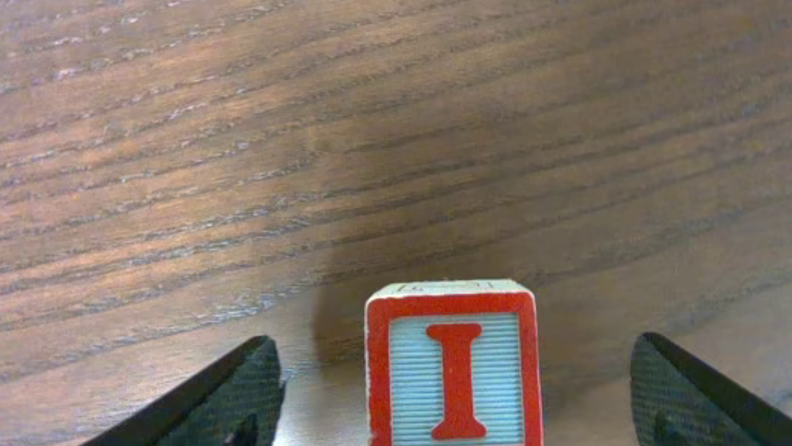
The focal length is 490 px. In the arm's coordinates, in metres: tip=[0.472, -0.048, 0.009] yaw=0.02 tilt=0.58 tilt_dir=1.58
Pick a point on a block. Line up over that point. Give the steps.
Block: at (450, 330)
Going straight down, the gripper lands at: (447, 375)
Error right in the picture: about 0.000 m
Error up in the picture: about 0.010 m
Picture right, in the arm's axes = (cos(yaw), sin(yaw)) = (cos(0.02), sin(0.02)) = (1.000, 0.020)
Picture up, in the arm's axes = (-sin(yaw), cos(yaw)) = (-0.020, 1.000)
Move = error right * picture right + error up * picture up = 0.000 * (1.000, 0.020) + 0.010 * (-0.020, 1.000) = (0.000, 0.010) m
Target = tip + move = (0.472, -0.048) + (0.000, 0.010) = (0.472, -0.038) m
Length of the move = sqrt(0.000^2 + 0.010^2) = 0.010 m
Already lined up (within 0.02 m)? 0.010 < 0.02, so yes
